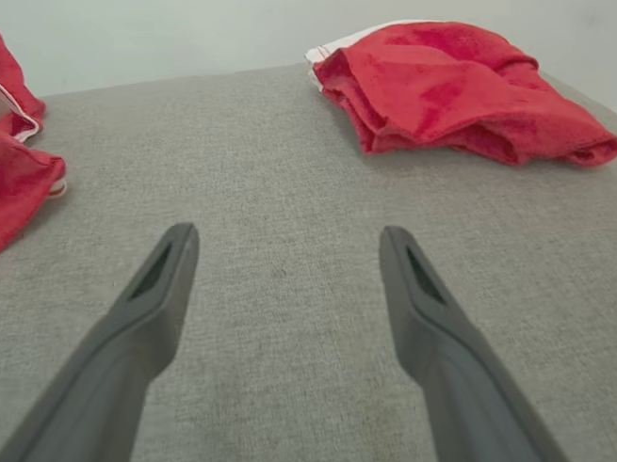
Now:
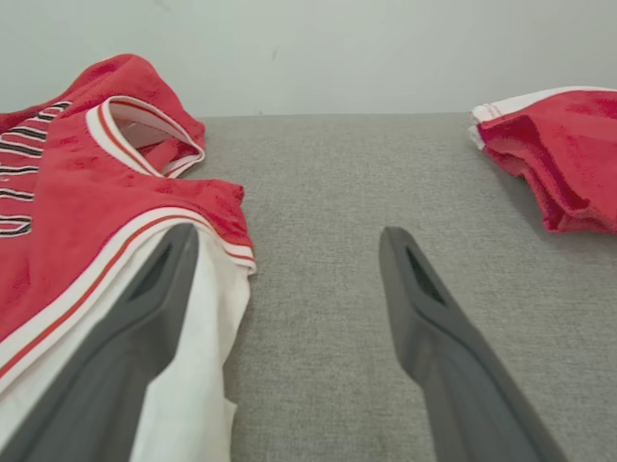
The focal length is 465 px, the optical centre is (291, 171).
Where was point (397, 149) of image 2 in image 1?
[243, 100]
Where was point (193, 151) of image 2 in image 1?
[29, 125]
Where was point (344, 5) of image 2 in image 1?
out of view
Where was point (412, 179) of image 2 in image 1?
[252, 125]
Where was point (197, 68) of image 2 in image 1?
[54, 48]
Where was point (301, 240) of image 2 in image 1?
[135, 196]
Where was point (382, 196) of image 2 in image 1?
[221, 144]
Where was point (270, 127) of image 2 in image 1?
[118, 95]
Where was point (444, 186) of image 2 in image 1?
[281, 128]
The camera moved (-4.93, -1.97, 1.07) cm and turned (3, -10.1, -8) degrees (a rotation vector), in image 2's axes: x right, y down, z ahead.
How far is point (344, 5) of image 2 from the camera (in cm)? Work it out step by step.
Match in image 1: out of view, so can't triangulate
Depth by eye ≈ 64.3 cm
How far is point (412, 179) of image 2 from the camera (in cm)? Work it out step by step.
Match in image 1: (252, 125)
Lens distortion: small
Corrected for the turn = (252, 125) rotated by (-3, 10.1, 8) degrees = (339, 150)
Disparity in x = 339 − 412 = -73 px
Pixels from centre = 339 − 291 = 48 px
Depth = (focal length × move right − pixels from centre × move ahead) / disparity = (465 × (-4.93) − 48 × 1.07) / (-73) = (-2292.45 − 51.36) / (-73) = -2343.81 / (-73) = 32.1 cm
